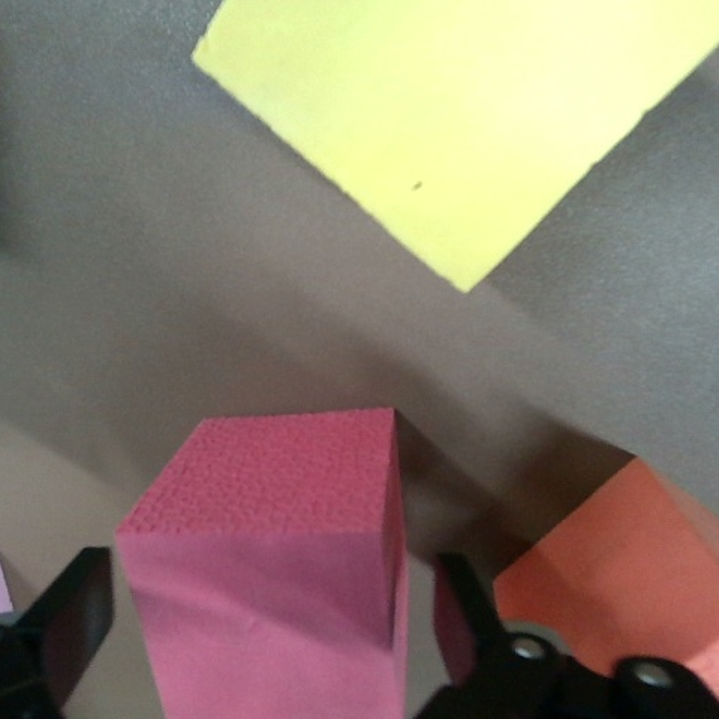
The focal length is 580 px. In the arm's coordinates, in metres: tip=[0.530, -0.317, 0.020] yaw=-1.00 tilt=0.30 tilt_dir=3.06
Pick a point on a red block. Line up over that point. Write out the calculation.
Red block: pixel (270, 575)
Going straight down, the gripper lands at: (273, 585)
Error right in the image ≈ 0.009 m
Error up in the image ≈ 0.030 m
Image right, in the arm's axes = (cos(yaw), sin(yaw)) = (cos(-1.00), sin(-1.00)) = (0.540, -0.841)
Image up, in the arm's axes = (-sin(yaw), cos(yaw)) = (0.841, 0.540)
Move = error right × image right + error up × image up = 0.009 × (0.540, -0.841) + 0.030 × (0.841, 0.540) = (0.030, 0.009) m
Goal = tip + move = (0.530, -0.317) + (0.030, 0.009) = (0.560, -0.308) m
Distance to move = √(0.030² + 0.009²) = 0.031 m
Already lined up (within 0.02 m)? 0.031 ≥ 0.02, so no
